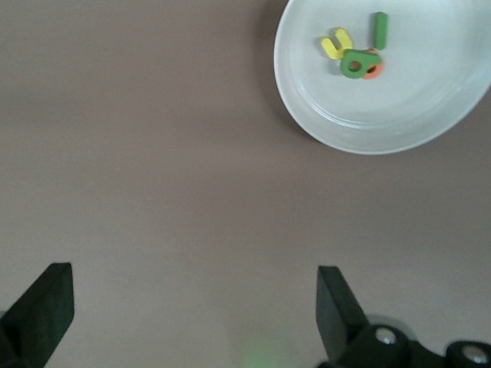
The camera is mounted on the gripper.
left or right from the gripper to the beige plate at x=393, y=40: right
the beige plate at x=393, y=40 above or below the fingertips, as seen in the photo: above
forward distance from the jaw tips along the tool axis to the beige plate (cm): 21.9
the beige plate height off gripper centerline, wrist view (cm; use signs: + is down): -11.0
